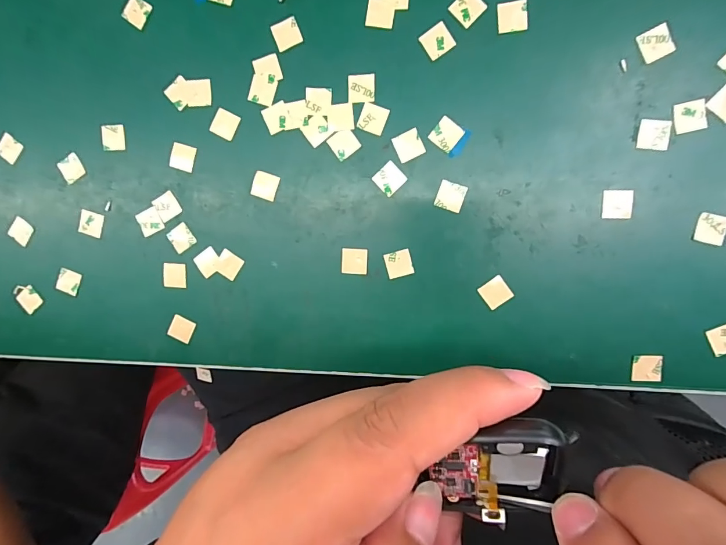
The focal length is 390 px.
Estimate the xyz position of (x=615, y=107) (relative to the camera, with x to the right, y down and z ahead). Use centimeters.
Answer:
(13.7, -8.9, 21.4)

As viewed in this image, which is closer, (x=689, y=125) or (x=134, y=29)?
(x=689, y=125)

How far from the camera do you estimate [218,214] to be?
248 mm

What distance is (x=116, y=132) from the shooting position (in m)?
0.250

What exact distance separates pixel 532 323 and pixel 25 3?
14.73 inches

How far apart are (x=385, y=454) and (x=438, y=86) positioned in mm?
201

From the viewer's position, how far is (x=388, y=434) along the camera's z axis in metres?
0.095

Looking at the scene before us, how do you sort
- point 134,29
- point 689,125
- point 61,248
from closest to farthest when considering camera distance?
point 689,125 → point 134,29 → point 61,248

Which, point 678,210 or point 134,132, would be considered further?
point 134,132

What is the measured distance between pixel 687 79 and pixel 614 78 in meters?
0.036

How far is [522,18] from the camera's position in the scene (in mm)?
214

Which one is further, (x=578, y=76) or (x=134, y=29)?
(x=134, y=29)

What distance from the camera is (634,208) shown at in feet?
0.715

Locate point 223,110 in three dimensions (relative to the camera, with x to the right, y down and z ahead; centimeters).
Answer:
(-8.5, -9.9, 24.0)

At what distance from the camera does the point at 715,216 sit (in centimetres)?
21.3

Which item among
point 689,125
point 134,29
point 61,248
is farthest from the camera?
point 61,248

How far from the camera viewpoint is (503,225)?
228 mm

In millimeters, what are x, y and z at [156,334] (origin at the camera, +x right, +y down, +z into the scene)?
(-137, 42, 263)

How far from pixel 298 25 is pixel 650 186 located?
0.218 meters

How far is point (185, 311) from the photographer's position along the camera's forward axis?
259 mm

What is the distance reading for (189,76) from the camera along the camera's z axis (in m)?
0.241

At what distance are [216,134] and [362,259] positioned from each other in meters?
0.118

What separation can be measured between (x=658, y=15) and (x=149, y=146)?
0.297 m
